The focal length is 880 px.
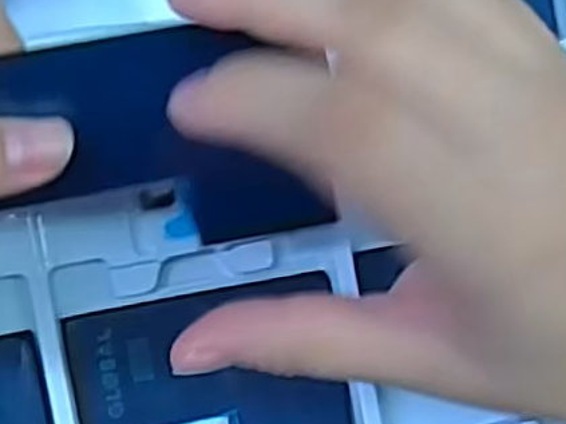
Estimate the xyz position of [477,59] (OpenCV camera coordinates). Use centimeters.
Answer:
(3.8, -3.0, 17.6)

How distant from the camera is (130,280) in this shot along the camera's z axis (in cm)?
28.5

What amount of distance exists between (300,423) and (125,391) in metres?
0.062

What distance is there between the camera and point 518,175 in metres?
0.170

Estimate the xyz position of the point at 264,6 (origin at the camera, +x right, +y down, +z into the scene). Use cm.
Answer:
(-0.4, -4.1, 17.8)

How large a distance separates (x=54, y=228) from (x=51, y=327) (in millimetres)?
32

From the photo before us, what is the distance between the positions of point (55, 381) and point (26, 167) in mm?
97

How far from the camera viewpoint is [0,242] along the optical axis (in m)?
0.271

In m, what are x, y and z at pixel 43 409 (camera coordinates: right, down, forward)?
(-0.078, 0.064, 0.278)

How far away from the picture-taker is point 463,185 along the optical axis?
167 millimetres

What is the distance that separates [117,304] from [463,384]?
128mm

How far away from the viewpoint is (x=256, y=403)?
0.298 metres

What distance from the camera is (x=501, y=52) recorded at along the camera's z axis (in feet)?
0.594

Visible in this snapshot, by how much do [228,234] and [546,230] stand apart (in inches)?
3.75

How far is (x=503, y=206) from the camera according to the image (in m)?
0.169

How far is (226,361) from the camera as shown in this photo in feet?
0.671

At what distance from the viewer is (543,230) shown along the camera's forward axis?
0.173 metres
